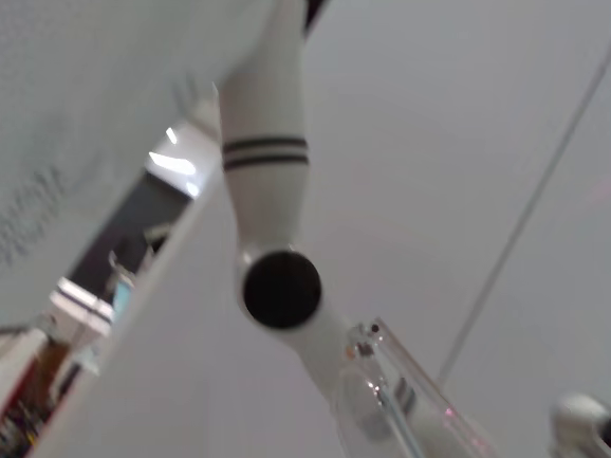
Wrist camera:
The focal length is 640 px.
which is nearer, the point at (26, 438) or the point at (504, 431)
The point at (504, 431).
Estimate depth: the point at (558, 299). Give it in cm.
About 80.6 cm.
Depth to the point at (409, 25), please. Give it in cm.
About 82.1 cm.
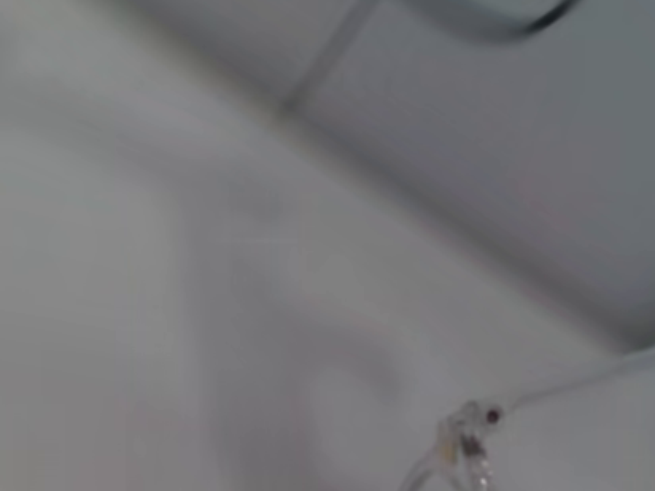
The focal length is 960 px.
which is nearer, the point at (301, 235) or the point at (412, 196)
The point at (301, 235).
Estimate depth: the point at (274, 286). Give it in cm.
About 48.2 cm.
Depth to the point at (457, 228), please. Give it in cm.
About 70.6 cm.
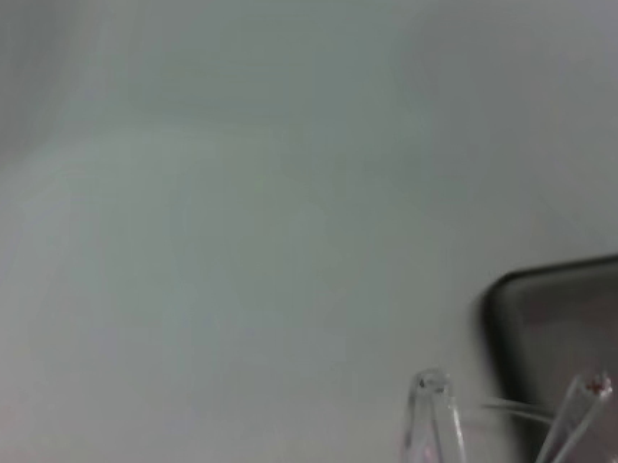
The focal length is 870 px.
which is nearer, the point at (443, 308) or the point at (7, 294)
The point at (7, 294).
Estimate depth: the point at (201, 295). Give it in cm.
About 22.6 cm.
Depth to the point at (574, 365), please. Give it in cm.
About 25.3 cm.
